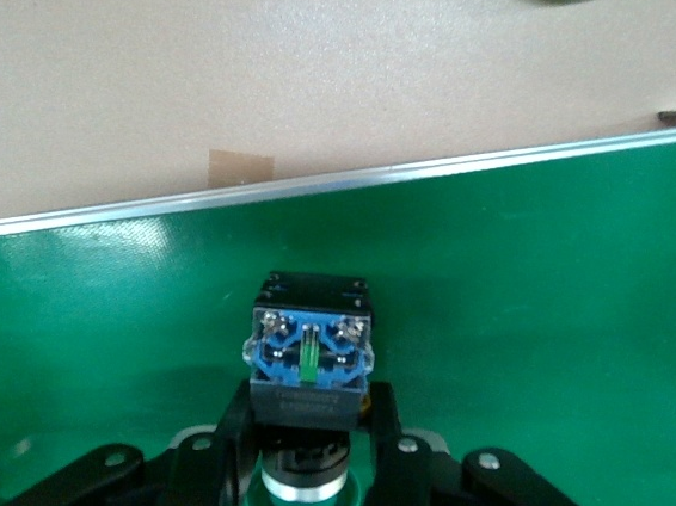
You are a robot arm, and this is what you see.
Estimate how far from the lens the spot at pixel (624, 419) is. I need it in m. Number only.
0.163
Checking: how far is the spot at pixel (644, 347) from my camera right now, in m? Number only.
0.155
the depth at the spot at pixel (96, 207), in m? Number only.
0.219
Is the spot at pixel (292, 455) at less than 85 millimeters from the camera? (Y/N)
N.
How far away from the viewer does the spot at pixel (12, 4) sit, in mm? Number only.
194
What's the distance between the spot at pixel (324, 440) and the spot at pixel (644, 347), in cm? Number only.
11.3
